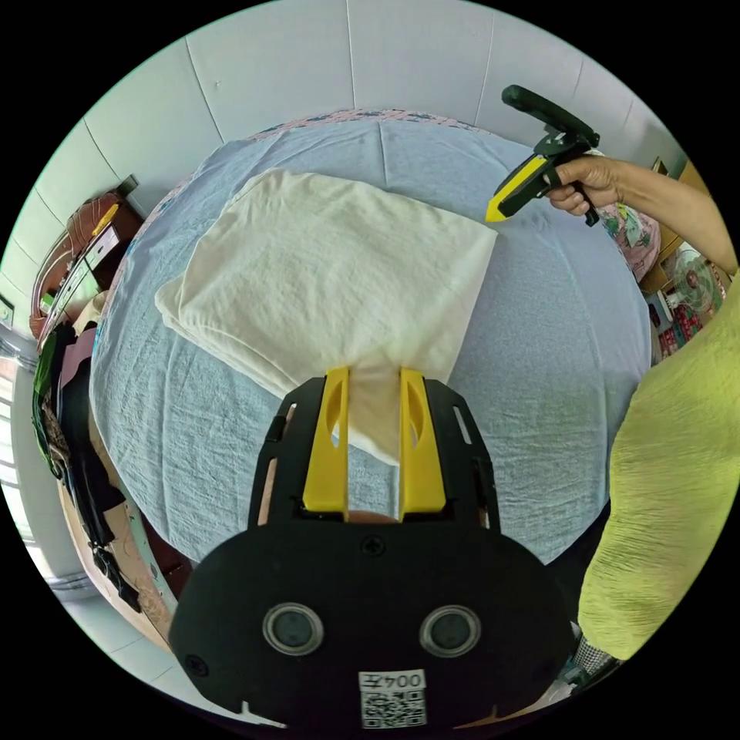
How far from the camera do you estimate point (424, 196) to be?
309mm

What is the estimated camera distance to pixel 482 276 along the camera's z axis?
242mm

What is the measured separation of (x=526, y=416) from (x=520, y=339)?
100mm

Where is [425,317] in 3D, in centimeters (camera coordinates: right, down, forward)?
(5.5, -6.2, 21.5)

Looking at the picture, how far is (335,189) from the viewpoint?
0.28m

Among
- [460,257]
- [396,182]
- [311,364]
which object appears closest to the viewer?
[311,364]

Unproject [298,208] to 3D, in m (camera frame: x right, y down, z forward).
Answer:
(-0.117, -0.269, 0.272)

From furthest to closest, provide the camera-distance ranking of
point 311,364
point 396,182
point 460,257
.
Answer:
point 396,182
point 460,257
point 311,364

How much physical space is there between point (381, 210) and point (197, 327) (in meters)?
0.31

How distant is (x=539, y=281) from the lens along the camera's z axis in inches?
10.41

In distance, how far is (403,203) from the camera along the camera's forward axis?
274 mm

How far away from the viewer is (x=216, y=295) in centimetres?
22.3

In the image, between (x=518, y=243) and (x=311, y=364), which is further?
(x=518, y=243)

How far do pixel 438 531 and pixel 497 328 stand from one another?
265 millimetres

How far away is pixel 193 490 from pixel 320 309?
288 millimetres

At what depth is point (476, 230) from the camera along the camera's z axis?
0.26 meters

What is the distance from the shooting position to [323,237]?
0.25 metres

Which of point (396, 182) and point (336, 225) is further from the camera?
point (396, 182)

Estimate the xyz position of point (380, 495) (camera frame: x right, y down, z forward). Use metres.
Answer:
(0.008, 0.121, 0.206)

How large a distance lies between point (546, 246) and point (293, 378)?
0.48 m

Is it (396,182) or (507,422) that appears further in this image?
(396,182)

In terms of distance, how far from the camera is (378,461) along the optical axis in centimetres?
21.4

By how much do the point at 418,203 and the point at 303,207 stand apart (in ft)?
0.60
